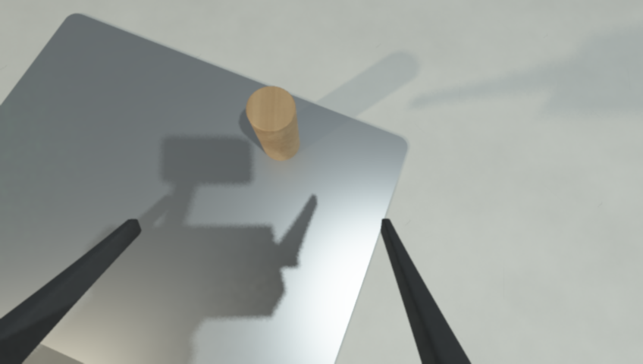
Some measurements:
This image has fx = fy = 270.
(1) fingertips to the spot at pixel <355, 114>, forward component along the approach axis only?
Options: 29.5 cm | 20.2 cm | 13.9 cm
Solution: 13.9 cm
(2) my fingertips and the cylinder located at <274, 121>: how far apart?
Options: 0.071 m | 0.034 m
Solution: 0.071 m
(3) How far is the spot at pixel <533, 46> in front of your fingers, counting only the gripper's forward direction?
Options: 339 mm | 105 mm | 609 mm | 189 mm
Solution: 189 mm
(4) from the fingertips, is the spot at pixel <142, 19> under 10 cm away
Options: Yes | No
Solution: No
